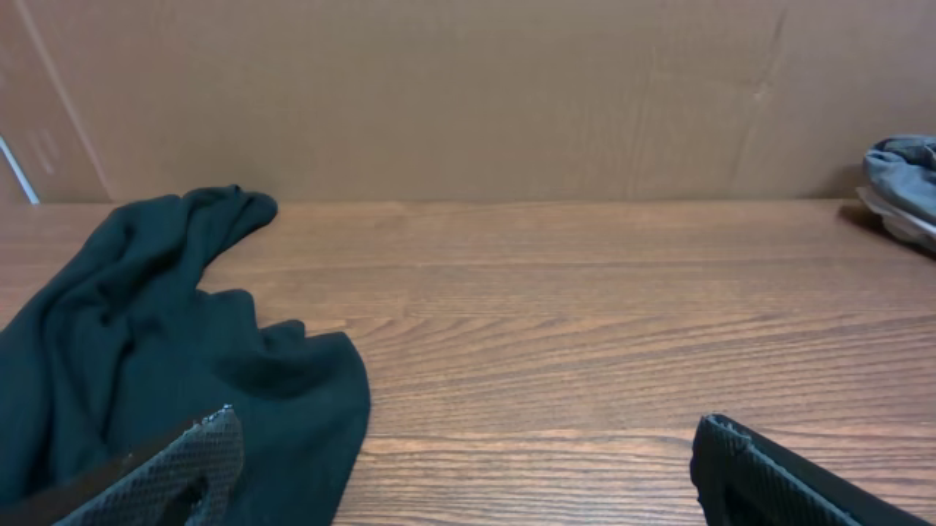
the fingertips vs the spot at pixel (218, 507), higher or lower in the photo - higher
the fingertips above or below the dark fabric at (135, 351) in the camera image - below
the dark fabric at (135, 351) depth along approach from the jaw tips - 19.1cm
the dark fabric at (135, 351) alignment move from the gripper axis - left 22.8cm, down 12.3cm
